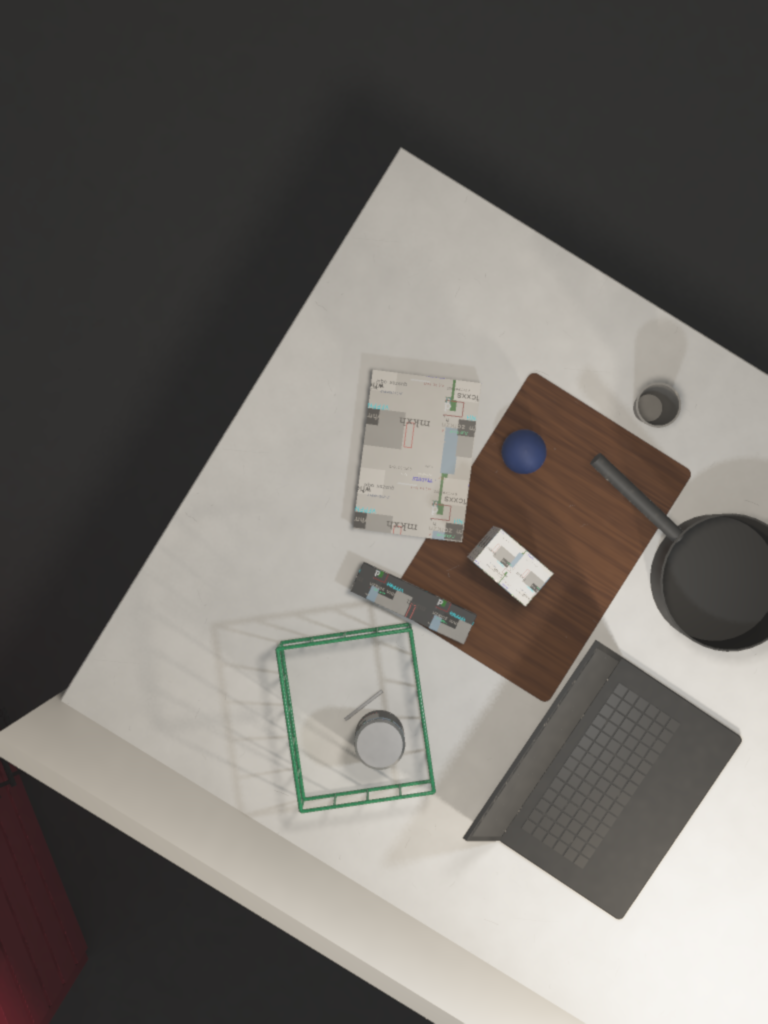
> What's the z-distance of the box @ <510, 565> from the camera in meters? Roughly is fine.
2.4 m
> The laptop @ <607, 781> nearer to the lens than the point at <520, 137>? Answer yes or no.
yes
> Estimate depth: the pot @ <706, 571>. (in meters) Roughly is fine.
2.6 m
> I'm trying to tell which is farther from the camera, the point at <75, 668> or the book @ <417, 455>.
the point at <75, 668>
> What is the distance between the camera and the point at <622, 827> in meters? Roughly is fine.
2.6 m
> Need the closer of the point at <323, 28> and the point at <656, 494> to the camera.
the point at <656, 494>
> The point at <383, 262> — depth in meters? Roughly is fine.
2.6 m
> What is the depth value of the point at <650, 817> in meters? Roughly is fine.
2.6 m
